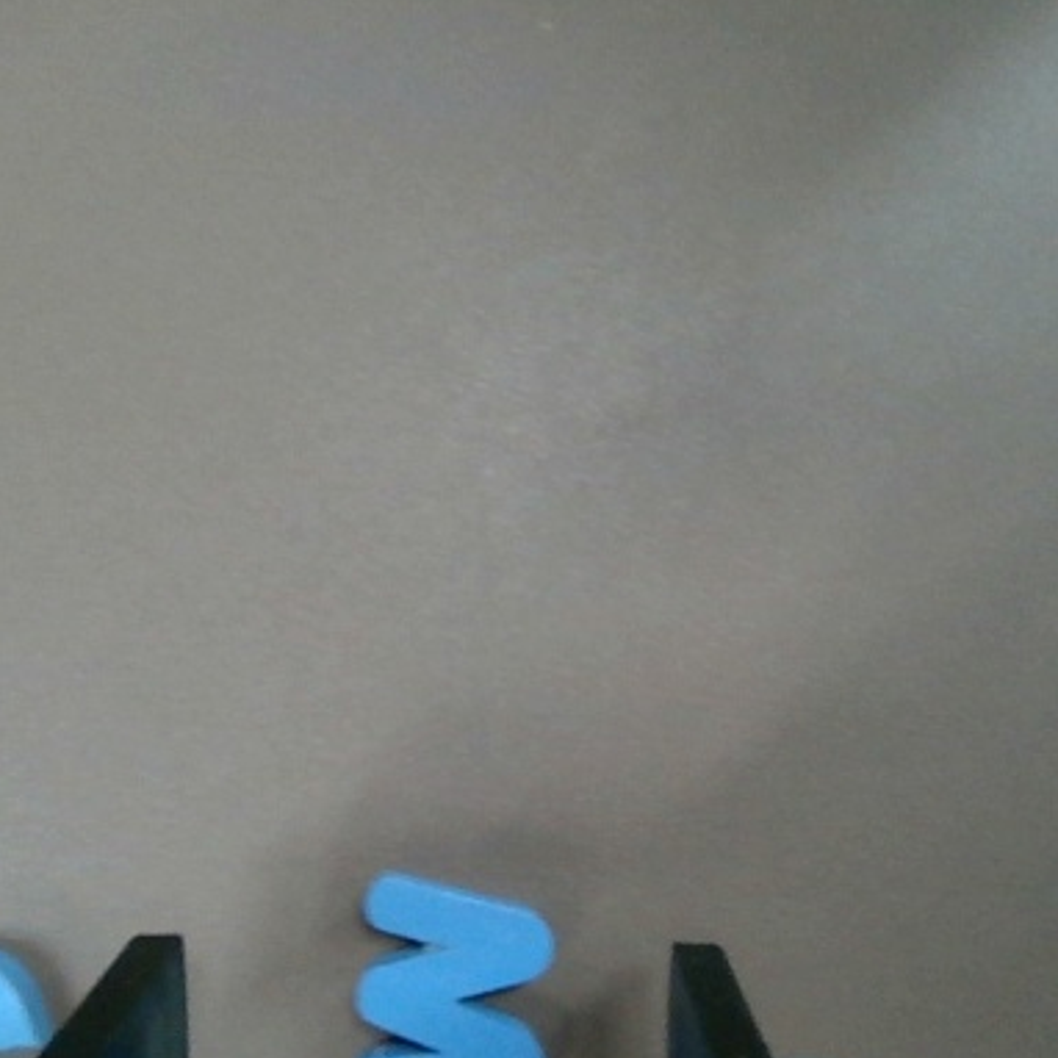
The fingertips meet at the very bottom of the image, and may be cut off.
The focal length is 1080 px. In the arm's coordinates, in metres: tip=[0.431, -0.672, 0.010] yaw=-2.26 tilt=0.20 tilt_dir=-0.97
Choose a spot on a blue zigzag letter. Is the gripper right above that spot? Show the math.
Blue zigzag letter: at (452, 998)
Spot straight below the gripper: (426, 996)
Error right in the image ~ 0.004 m
Error up in the image ~ 0.000 m
Image right, in the arm's axes = (cos(yaw), sin(yaw)) = (cos(-2.26), sin(-2.26)) = (-0.636, -0.772)
Image up, in the arm's axes = (-sin(yaw), cos(yaw)) = (0.772, -0.636)
Move = error right * image right + error up * image up = 0.004 * (-0.636, -0.772) + 0.000 * (0.772, -0.636) = (-0.003, -0.003) m
Target = tip + move = (0.431, -0.672) + (-0.003, -0.003) = (0.428, -0.675) m
Distance to move = sqrt((-0.003)**2 + (-0.003)**2) = 0.004 m
Lined up (within 0.02 m)? 0.004 < 0.02, so yes
